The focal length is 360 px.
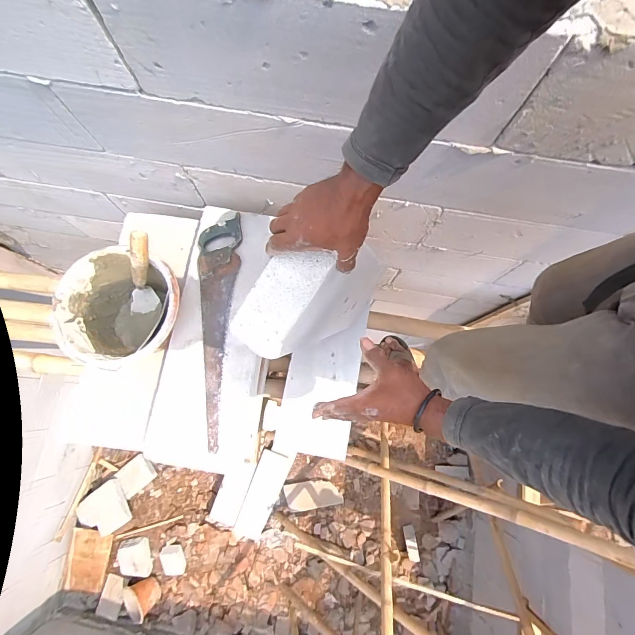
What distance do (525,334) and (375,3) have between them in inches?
18.13

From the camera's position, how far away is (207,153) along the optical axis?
0.762 m

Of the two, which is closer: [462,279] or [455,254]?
[455,254]

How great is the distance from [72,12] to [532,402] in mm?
822

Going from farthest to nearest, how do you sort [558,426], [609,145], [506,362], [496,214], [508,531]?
1. [508,531]
2. [496,214]
3. [609,145]
4. [506,362]
5. [558,426]

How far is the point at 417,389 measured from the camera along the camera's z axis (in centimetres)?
42.1

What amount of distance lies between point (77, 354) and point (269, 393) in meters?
0.529

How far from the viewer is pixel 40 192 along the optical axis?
1128 millimetres

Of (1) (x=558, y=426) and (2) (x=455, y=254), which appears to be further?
(2) (x=455, y=254)

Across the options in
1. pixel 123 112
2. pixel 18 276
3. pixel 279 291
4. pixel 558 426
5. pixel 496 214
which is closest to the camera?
pixel 558 426

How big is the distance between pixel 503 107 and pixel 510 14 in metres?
0.329

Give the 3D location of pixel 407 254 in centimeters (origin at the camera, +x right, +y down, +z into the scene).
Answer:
(27.4, -19.0, 108.5)

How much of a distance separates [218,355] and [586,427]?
26.48 inches

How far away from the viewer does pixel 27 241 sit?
175.0cm

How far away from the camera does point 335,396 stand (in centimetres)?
100.6

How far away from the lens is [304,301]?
0.444 m

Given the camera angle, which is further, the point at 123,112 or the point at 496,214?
the point at 496,214

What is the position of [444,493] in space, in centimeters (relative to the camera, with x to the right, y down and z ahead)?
(65.3, 90.4, 182.9)

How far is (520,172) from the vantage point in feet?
2.109

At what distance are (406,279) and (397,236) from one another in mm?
357

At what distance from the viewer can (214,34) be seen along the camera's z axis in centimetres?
48.3

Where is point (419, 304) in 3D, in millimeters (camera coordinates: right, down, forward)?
(461, -57, 1605)

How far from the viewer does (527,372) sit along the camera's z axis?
1.552ft
